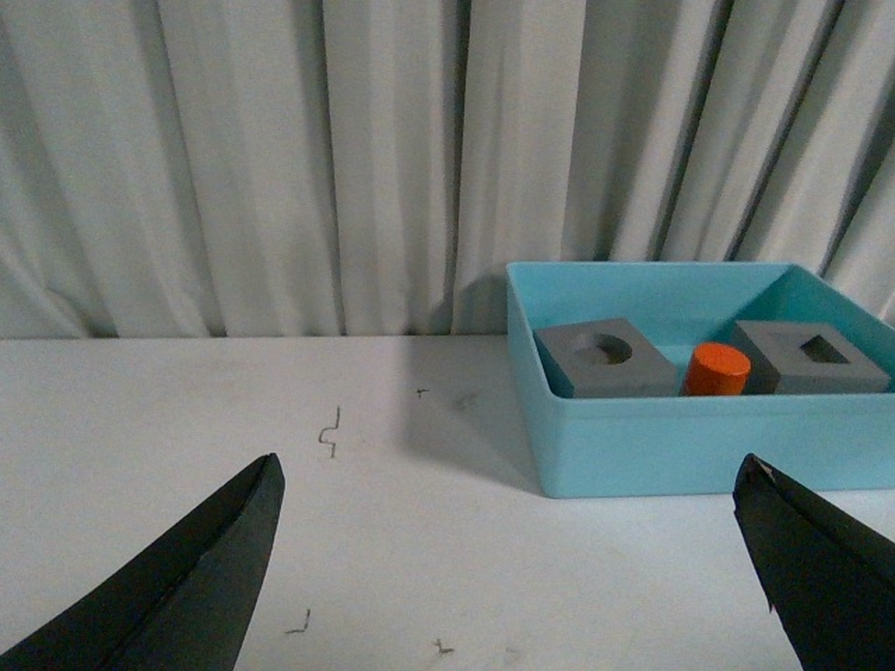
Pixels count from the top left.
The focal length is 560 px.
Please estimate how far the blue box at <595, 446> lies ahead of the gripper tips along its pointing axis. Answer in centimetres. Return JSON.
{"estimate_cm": 22.9}
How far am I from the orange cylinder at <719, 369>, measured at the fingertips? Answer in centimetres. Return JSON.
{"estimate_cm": 38.6}
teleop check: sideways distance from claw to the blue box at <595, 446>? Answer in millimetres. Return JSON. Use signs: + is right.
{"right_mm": 96}
